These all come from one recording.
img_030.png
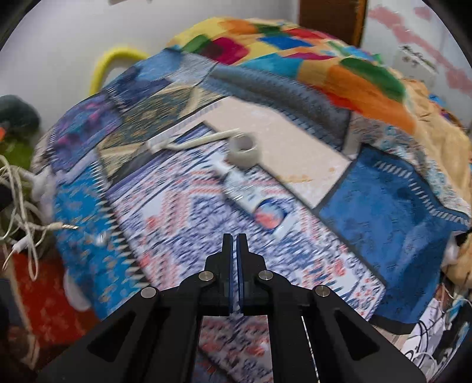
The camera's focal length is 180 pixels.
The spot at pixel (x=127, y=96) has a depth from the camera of 331 mm.
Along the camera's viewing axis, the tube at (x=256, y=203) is 181 mm out.
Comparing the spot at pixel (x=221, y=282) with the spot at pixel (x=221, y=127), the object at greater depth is the spot at pixel (x=221, y=127).
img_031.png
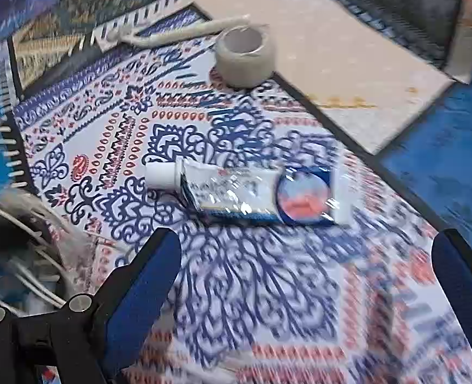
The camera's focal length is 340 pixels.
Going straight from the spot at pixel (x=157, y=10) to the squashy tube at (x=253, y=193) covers 189 mm.
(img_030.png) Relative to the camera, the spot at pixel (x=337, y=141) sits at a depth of 261 mm.
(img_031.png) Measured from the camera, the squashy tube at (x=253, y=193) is 159 mm away.
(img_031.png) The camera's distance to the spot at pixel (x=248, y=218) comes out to 157 mm.
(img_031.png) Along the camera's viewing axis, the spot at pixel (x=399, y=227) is 152 mm out.
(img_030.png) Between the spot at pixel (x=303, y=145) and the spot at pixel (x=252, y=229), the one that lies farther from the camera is the spot at pixel (x=303, y=145).
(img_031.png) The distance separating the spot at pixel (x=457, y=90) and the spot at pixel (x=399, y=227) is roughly 111 mm.
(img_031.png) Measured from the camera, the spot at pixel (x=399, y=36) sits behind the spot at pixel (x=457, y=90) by 89 mm.
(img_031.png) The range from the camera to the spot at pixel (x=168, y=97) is 205 mm.
